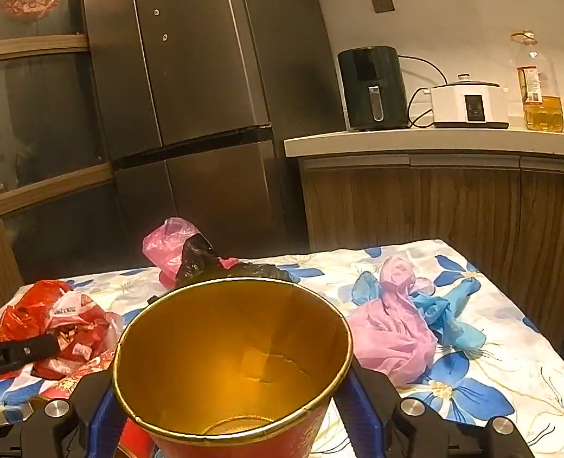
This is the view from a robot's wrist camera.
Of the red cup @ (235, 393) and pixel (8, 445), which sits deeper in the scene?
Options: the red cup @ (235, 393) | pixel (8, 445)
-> the red cup @ (235, 393)
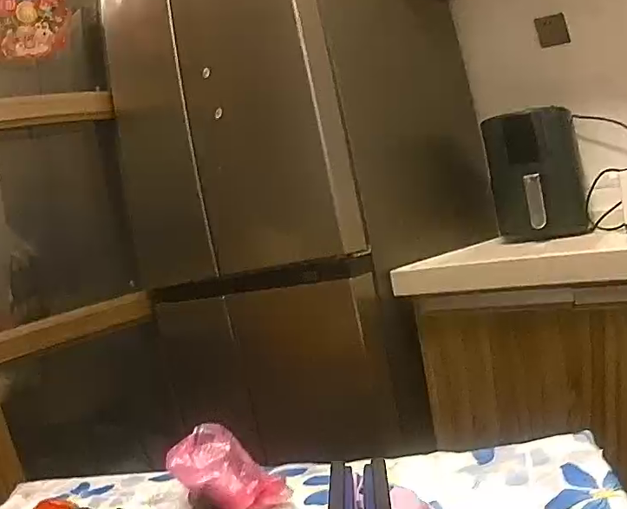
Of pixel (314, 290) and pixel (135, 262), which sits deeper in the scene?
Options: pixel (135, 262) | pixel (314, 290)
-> pixel (135, 262)
